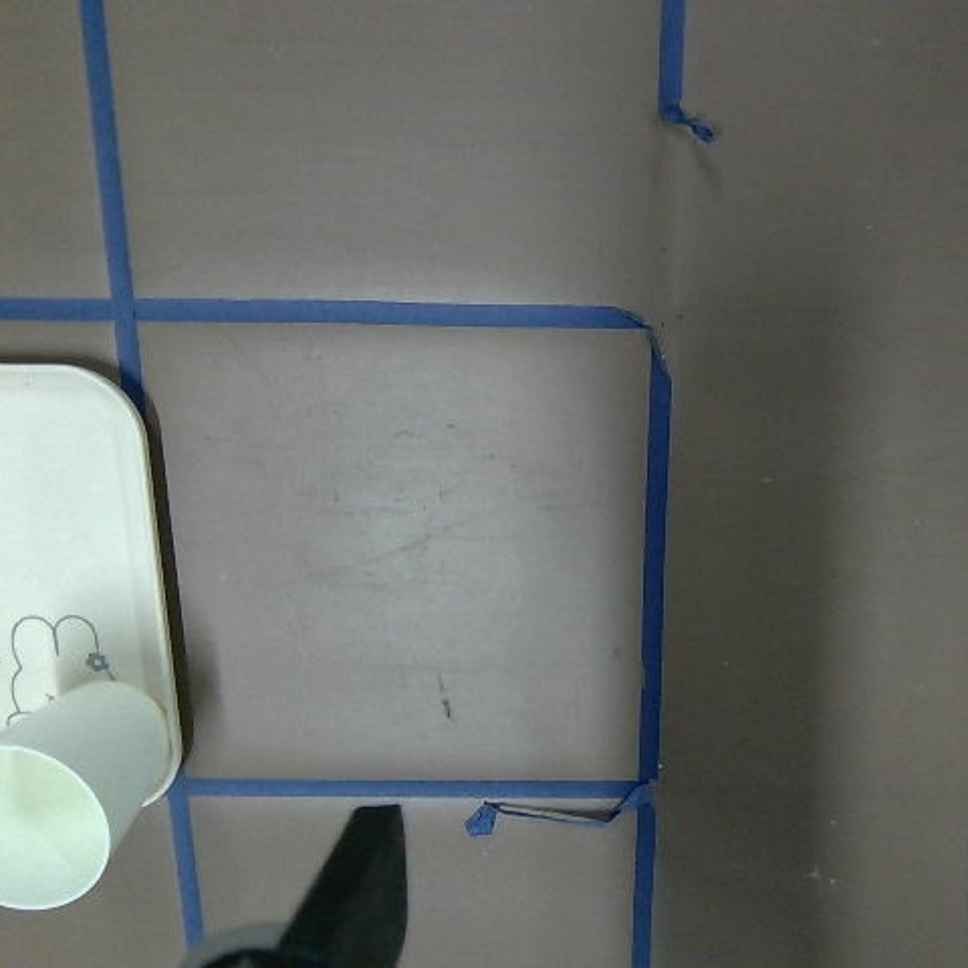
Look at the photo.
end effector advance needed to reach the white cup = 263 millimeters
lateral move to align with the white cup = 281 millimeters to the left
